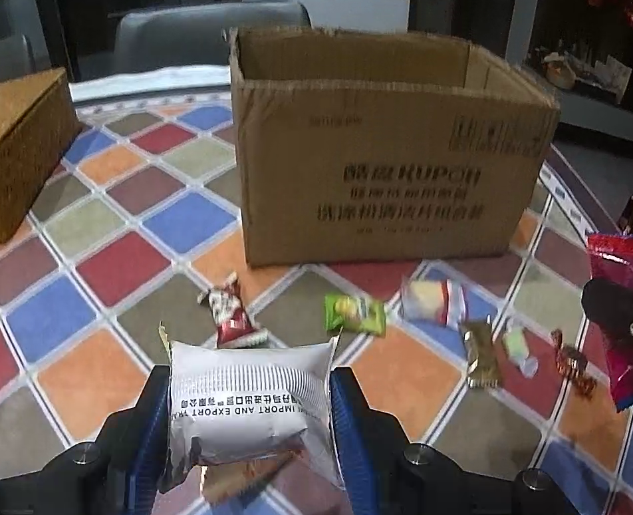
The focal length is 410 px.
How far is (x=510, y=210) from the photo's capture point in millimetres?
306

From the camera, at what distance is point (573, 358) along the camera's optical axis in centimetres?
26.0

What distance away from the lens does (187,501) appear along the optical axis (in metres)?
0.19

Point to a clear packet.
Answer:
[433,301]

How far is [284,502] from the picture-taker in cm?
20.0

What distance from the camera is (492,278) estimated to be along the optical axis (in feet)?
1.09

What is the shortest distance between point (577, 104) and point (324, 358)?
2.53 m

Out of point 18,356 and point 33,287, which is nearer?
point 18,356

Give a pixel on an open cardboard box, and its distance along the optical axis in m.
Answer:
(389, 154), 0.256 m

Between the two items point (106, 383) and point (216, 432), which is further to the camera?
point (106, 383)

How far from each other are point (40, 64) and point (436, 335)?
1.80 metres

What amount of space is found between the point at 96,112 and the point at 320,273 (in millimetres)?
451

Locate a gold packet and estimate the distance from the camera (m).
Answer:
[483, 354], 0.267 m

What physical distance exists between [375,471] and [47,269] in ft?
1.12

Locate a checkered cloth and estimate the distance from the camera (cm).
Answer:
(97,301), 28.5 cm

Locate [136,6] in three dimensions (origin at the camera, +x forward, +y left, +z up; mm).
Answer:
(2611, 1349, 2054)

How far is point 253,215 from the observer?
0.912 ft

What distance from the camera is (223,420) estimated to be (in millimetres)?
90

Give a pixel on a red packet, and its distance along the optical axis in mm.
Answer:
(233, 314), 265 mm

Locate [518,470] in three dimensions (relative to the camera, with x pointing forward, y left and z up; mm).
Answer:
(217, -137, -133)

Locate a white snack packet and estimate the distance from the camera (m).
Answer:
(250,400), 0.095 m

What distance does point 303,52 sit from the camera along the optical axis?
333 millimetres

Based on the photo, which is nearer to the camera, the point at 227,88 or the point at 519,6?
the point at 227,88
